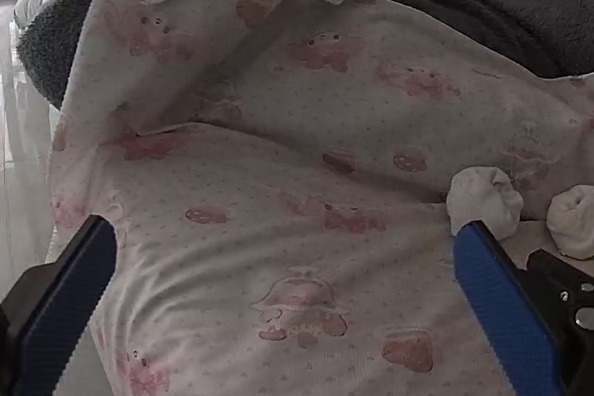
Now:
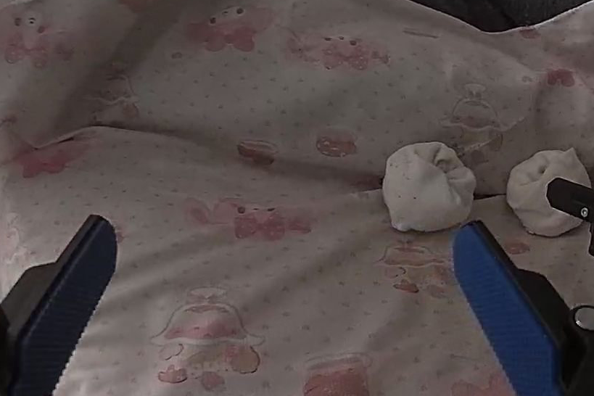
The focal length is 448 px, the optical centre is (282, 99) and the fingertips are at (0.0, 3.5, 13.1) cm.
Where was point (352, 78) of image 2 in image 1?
[429, 106]
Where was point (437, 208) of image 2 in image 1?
[491, 221]
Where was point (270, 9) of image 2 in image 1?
[362, 38]
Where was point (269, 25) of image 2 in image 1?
[360, 52]
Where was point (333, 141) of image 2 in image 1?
[407, 158]
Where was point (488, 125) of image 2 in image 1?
[537, 157]
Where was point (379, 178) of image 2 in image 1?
[442, 193]
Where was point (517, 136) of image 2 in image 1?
[560, 170]
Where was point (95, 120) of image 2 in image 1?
[197, 116]
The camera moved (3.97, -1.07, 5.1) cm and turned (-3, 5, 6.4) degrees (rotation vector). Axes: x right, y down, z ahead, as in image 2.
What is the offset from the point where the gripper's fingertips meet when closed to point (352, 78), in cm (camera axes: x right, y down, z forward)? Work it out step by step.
In image 1: (429, 106)
Lens distortion: too large to triangulate
Depth by eye: about 32.0 cm
Right of the camera = (x - centre x) * depth / focal length = (352 - 282) * 32.0 / 448 = 5.0 cm
Down from the camera = (y - centre y) * depth / focal length = (78 - 99) * 32.0 / 448 = -1.5 cm
Offset = (right, down, depth) - fingertips = (5.0, -1.5, 32.0) - (0.0, 3.5, 13.1) = (5.0, -5.0, 18.9) cm
Between the fingers? no
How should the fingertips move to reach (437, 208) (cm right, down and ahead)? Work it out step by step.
In image 1: (491, 221)
Lens distortion: too large to triangulate
Depth by eye: about 26.6 cm
Right of the camera: about 9.8 cm
Down from the camera: about 6.9 cm
Offset = (right, down, depth) - fingertips = (9.8, 6.9, 26.6) - (0.0, 3.5, 13.1) = (9.8, 3.4, 13.5) cm
Between the fingers? no
